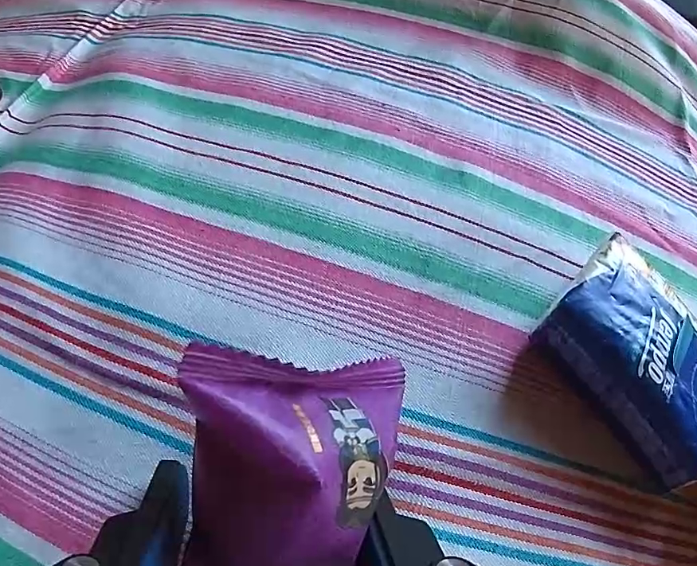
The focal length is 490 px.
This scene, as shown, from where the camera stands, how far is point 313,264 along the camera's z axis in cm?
15.4

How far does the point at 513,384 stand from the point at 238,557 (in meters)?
0.096

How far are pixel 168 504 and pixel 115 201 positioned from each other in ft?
0.362

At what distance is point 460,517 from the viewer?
0.386 ft

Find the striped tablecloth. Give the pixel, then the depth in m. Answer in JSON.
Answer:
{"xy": [348, 150], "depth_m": 0.185}

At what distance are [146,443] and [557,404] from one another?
12.2 cm

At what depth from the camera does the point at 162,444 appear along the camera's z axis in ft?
0.378

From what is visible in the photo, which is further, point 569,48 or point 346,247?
point 569,48

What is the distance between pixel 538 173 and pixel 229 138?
0.422ft

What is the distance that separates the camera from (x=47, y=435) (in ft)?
0.360

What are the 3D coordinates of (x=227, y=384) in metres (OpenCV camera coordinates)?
(-0.021, 0.018, 0.084)

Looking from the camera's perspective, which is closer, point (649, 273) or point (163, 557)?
point (163, 557)

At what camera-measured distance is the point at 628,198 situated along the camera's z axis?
202mm

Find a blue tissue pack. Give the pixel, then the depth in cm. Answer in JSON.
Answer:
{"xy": [643, 357], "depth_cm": 12.6}

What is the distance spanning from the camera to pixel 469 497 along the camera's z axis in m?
0.121

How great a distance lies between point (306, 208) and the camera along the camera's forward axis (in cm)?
16.6

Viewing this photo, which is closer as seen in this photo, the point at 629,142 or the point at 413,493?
the point at 413,493

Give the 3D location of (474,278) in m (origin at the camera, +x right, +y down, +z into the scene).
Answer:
(0.042, -0.002, 0.161)

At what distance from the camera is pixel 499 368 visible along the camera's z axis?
5.68 inches
